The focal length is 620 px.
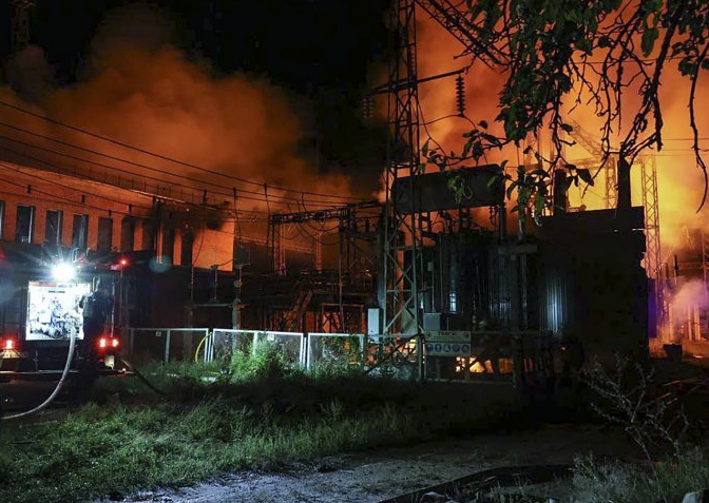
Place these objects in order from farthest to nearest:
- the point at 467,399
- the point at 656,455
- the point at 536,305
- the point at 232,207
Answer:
1. the point at 232,207
2. the point at 536,305
3. the point at 467,399
4. the point at 656,455

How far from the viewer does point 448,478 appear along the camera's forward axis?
7.45m

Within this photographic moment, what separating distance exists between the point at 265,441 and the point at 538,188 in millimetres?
6344

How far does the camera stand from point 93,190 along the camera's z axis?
105 ft

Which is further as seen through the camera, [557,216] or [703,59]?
[557,216]

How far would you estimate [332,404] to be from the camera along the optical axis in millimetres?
11025

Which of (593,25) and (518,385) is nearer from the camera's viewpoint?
(593,25)

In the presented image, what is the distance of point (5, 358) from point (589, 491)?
44.3 feet

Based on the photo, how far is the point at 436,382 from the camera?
14.3 metres

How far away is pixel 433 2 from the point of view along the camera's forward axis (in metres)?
16.7

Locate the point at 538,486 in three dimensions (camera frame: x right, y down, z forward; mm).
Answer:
(2040, 2611, 6968)

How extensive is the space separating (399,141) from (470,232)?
6.07 meters

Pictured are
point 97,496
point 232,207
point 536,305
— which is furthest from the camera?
point 232,207

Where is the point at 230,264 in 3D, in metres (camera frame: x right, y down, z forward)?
(-7.76, 0.79, 38.59)

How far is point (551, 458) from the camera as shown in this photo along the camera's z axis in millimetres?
8538

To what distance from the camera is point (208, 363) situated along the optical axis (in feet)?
58.7

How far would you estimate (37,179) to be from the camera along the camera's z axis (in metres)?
29.6

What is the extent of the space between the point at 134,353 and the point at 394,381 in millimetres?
11124

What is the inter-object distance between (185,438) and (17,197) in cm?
2428

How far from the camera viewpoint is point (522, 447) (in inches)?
371

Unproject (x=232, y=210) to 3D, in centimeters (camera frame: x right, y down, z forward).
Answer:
(-733, -247, 3702)

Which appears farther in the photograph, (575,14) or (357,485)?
(357,485)

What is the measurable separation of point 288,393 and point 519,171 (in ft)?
30.6
